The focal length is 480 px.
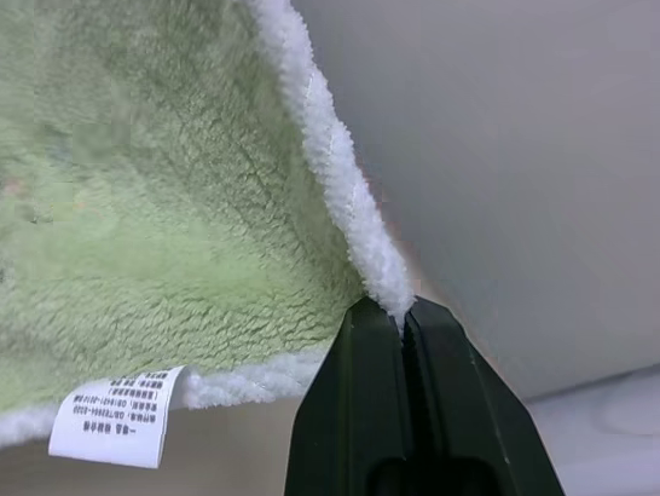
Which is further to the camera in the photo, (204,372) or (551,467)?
(204,372)

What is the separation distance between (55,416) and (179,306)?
0.040 metres

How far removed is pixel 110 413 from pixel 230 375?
2.8 cm

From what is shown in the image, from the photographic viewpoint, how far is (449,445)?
0.195 ft

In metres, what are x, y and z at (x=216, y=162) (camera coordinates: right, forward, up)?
(-0.027, 0.116, 0.021)

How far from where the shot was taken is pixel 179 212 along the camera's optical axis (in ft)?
0.409

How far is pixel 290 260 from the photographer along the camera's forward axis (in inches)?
4.29

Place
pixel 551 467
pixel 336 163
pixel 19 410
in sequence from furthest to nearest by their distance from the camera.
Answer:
1. pixel 19 410
2. pixel 336 163
3. pixel 551 467

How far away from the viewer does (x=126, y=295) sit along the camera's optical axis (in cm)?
12.1

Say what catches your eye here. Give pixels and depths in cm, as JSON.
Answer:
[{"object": "white care label", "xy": [115, 417], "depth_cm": 10.4}]

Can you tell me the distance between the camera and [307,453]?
6.1 centimetres

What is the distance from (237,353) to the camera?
0.105m

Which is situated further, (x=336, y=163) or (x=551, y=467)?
(x=336, y=163)

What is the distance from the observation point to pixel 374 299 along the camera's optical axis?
0.280ft

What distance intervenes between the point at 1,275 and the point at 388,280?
0.118 metres

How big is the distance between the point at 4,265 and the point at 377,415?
0.128m

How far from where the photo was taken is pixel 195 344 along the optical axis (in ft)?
0.357

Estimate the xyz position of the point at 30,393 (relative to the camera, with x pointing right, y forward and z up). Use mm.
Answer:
(-75, 119, -37)
